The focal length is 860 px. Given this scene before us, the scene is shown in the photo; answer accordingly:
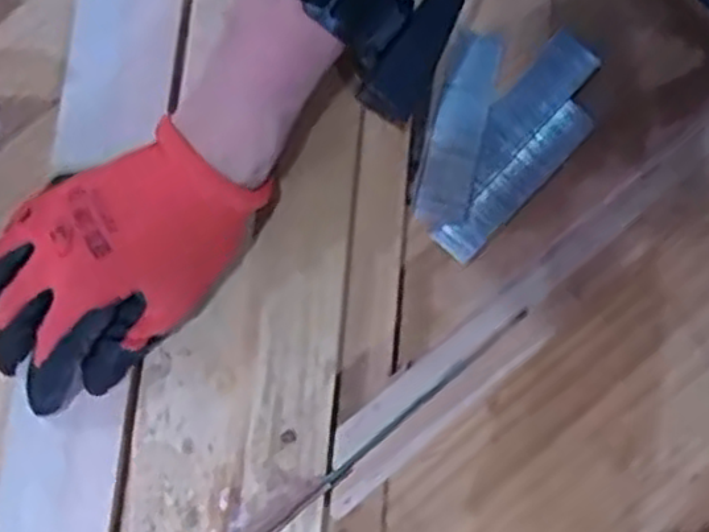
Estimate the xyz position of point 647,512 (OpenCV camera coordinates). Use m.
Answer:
(0.157, 0.132, 0.461)

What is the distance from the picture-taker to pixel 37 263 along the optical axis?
41.7 centimetres

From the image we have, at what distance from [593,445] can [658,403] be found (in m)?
0.043

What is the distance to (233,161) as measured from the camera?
0.413 metres

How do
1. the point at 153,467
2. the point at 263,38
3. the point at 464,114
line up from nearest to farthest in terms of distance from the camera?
the point at 263,38 < the point at 153,467 < the point at 464,114

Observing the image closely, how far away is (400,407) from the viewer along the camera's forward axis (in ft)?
1.410

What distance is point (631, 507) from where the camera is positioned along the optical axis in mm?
461

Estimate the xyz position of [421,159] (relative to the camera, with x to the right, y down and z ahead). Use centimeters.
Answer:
(3.8, -6.1, 48.8)

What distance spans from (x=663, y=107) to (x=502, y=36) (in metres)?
0.102

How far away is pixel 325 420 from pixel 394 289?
0.080m

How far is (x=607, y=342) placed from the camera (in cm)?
47.5

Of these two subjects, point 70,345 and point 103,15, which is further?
point 103,15

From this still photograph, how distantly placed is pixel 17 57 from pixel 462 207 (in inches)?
11.09

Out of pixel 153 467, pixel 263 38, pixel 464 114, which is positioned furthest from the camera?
pixel 464 114

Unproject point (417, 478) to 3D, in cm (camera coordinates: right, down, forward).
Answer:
(3.4, 11.3, 46.1)

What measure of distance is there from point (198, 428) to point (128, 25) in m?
0.229

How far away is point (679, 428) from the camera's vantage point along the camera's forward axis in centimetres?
46.8

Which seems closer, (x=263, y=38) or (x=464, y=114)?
(x=263, y=38)

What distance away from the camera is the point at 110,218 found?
0.401 meters

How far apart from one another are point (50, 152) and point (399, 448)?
25.1 cm

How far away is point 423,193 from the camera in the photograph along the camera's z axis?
1.598ft

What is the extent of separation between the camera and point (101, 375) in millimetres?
444

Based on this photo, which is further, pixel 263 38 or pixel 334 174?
pixel 334 174
